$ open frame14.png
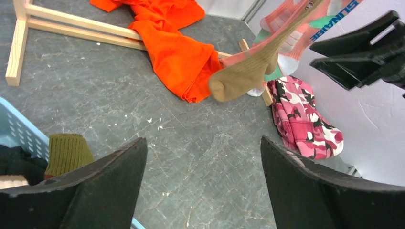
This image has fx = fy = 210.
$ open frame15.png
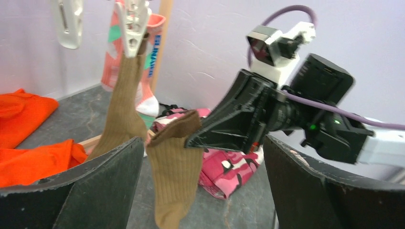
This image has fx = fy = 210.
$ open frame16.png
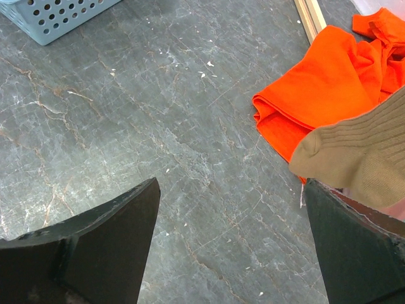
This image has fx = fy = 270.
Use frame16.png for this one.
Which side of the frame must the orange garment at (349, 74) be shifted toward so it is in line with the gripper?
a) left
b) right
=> a) left
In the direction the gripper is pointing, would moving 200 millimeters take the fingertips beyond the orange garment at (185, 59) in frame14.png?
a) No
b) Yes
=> a) No
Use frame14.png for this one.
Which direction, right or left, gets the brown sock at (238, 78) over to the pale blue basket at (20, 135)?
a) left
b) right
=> a) left
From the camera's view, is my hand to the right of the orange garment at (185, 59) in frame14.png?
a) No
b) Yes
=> b) Yes
